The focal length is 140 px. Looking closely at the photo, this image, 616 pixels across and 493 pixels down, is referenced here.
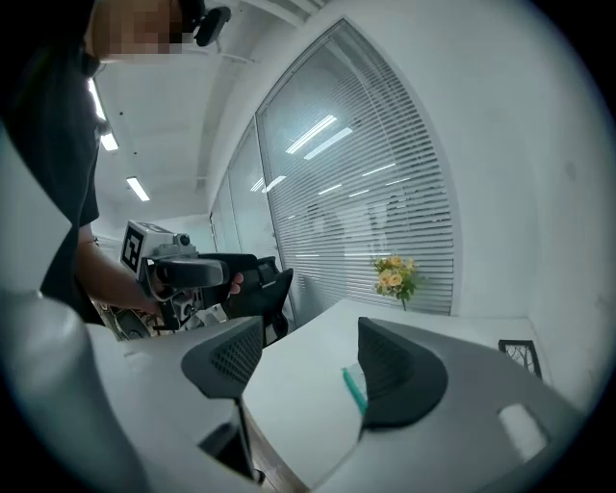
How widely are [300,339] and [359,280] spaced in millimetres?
404

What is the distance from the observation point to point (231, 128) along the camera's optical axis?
1.61m

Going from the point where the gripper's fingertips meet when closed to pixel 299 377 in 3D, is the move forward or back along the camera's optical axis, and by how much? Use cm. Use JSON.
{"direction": "forward", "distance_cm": 22.4}

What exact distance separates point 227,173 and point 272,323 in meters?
2.27

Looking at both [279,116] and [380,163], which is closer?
[380,163]

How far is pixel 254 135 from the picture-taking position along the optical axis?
1.21m

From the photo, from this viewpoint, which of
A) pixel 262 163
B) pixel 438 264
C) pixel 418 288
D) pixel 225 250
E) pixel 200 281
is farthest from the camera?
pixel 225 250

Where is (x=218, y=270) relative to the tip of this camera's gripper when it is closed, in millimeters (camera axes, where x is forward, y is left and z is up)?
(33, 88, 26)

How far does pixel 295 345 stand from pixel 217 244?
4367mm

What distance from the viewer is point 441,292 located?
442mm

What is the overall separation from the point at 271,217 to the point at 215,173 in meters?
2.50

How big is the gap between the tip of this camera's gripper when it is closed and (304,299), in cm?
109.1

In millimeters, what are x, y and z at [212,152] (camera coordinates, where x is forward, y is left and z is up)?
(2644, 2208, 2101)

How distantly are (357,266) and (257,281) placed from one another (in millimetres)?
574

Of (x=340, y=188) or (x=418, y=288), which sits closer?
(x=418, y=288)

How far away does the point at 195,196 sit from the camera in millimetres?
3948

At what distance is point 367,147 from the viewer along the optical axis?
55.6cm

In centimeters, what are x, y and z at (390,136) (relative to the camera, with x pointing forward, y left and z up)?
(47.2, -33.4, 44.6)

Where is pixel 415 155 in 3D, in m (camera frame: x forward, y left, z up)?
(0.428, -0.402, 0.337)

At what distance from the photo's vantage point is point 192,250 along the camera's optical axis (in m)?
0.20

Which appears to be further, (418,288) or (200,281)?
(418,288)

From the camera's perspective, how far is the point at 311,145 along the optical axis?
77.5cm

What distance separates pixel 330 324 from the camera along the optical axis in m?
0.59

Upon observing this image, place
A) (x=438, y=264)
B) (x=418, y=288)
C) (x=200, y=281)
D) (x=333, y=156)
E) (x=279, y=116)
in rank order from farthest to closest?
(x=279, y=116) > (x=333, y=156) > (x=418, y=288) > (x=438, y=264) > (x=200, y=281)

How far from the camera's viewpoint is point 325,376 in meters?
0.33

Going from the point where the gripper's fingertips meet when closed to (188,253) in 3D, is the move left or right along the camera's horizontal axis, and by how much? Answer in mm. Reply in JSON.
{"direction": "left", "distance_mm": 179}

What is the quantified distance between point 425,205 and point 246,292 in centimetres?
95.7
